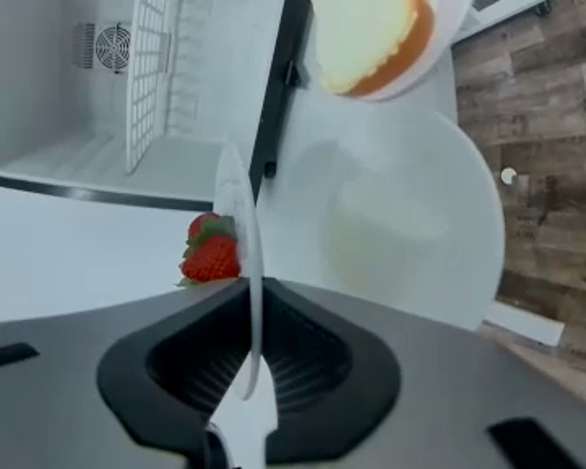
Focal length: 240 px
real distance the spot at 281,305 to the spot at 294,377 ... 1.2 inches
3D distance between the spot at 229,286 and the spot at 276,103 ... 10.0 inches
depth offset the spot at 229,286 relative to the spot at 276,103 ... -6.8 inches
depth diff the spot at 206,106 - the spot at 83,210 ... -4.3 inches
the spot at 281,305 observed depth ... 3.9 inches
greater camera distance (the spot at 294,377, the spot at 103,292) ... the spot at 103,292
